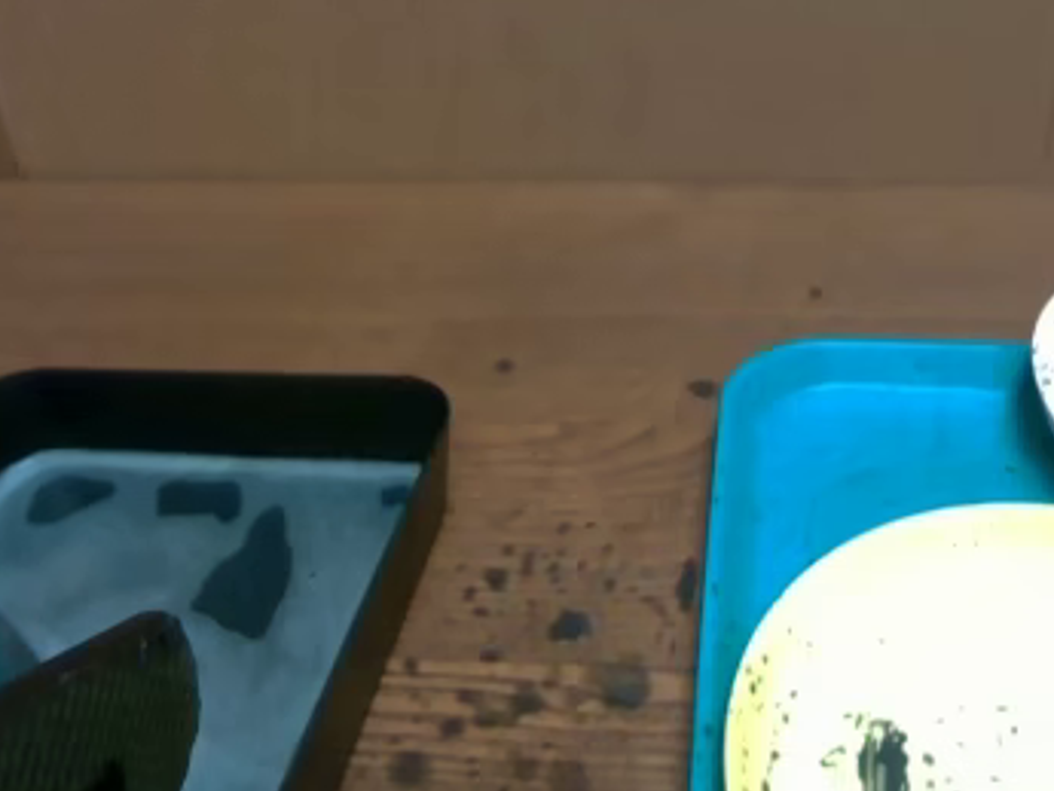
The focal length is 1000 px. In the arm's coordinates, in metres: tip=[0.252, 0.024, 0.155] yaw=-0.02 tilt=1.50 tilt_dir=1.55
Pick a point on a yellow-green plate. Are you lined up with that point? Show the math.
Yellow-green plate: pixel (1043, 685)
Where the gripper would land if lowered straight down: below the image
Gap right in the image: about 0.104 m
Gap up in the image: about 0.124 m
Image right, in the arm's axes = (cos(yaw), sin(yaw)) = (cos(-0.02), sin(-0.02)) = (1.000, -0.020)
Image up, in the arm's axes = (-sin(yaw), cos(yaw)) = (0.020, 1.000)
Move = gap right * image right + gap up * image up = 0.104 * (1.000, -0.020) + 0.124 * (0.020, 1.000) = (0.106, 0.122) m
Target = tip + move = (0.252, 0.024) + (0.106, 0.122) = (0.358, 0.146) m
Distance to move = sqrt(0.106^2 + 0.122^2) = 0.162 m
Lined up (within 0.02 m)? 0.162 >= 0.02, so no
